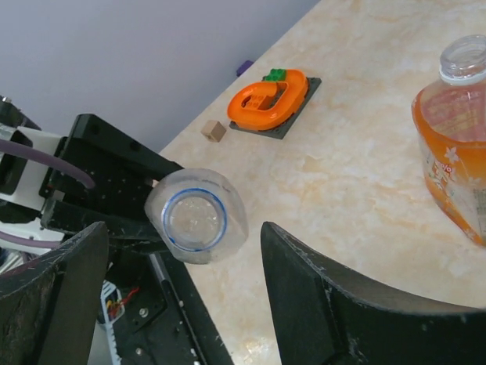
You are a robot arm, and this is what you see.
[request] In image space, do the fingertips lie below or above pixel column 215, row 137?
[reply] below
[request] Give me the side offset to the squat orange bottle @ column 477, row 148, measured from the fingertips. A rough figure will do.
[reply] 20 cm right
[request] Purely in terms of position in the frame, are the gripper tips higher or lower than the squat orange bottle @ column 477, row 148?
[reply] lower
